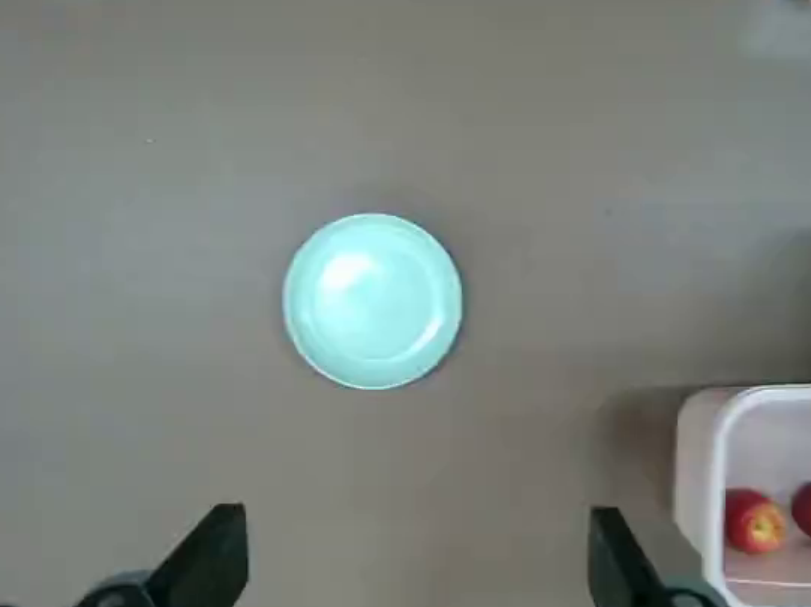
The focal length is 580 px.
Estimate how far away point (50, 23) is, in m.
0.646
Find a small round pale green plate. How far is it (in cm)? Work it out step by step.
Location: (371, 287)
Edges: (284, 302), (460, 302)
Size in the image = 460 - 284 = 176 px
True size: about 20.1 cm
Distance from the camera = focal length * true size / size in the image = 580 * 20.1 / 176 = 66.2 cm
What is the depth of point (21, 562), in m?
0.673
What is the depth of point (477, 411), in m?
0.695
